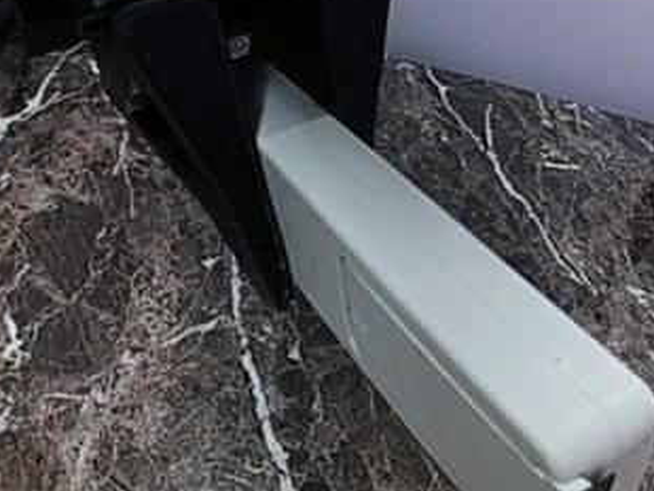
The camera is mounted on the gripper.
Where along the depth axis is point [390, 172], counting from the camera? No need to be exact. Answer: 14cm.
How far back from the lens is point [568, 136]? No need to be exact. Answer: 63cm.
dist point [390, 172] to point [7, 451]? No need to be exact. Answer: 22cm.
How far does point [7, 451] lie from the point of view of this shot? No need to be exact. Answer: 27cm.
